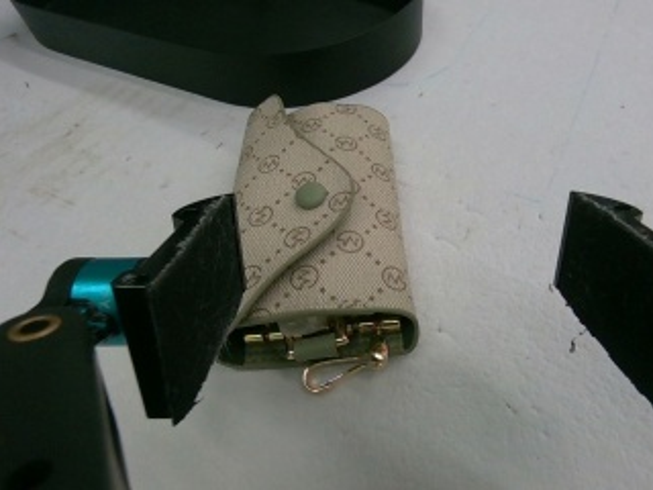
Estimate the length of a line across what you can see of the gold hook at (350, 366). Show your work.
Real size ~ 2.7 cm
Edges: (303, 383), (388, 354)
Apparent size = sqrt((388 - 303)**2 + (383 - 354)**2) = 90 px
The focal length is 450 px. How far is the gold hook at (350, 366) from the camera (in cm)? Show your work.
Distance from the camera = focal length * real size / apparent size = 450 * 2.7 / 90 = 13.5 cm
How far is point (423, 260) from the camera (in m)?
0.16
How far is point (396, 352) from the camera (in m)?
0.14
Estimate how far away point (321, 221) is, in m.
0.14
